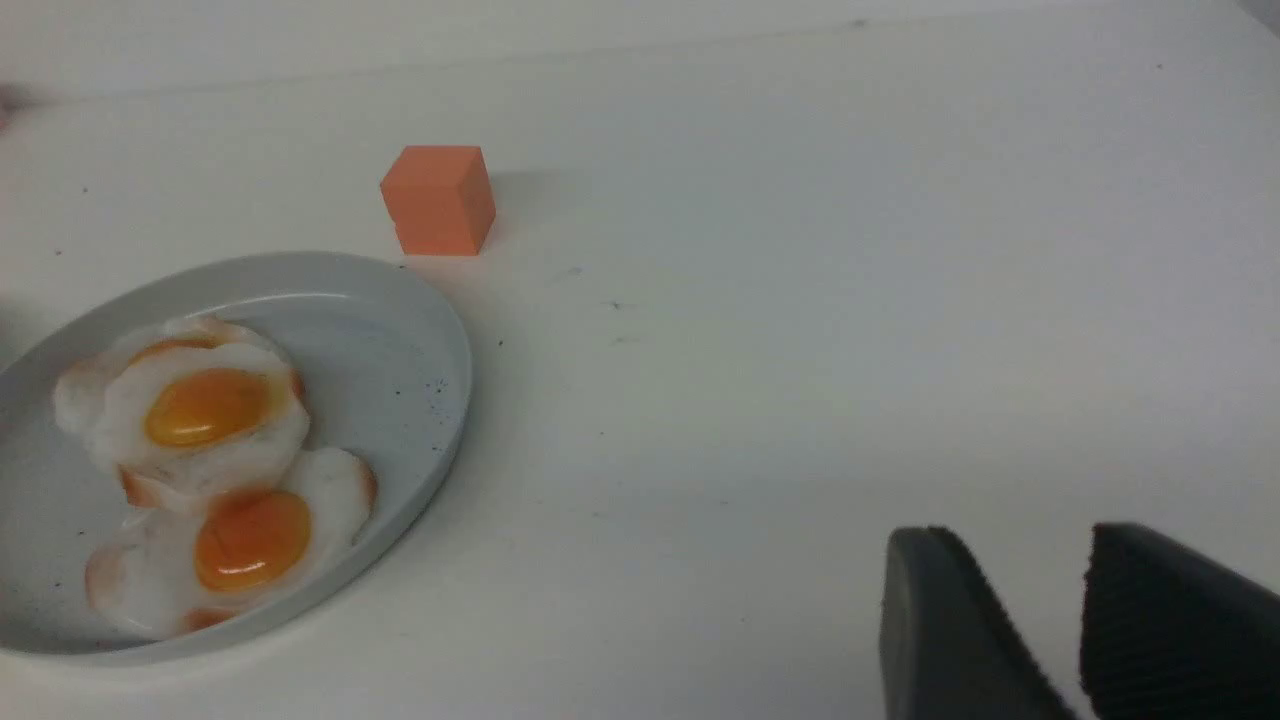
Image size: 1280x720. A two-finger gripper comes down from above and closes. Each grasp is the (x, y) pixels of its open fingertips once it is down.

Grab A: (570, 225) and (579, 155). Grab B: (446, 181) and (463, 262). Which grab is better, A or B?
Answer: B

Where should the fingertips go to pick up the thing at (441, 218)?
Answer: [[362, 235], [528, 199]]

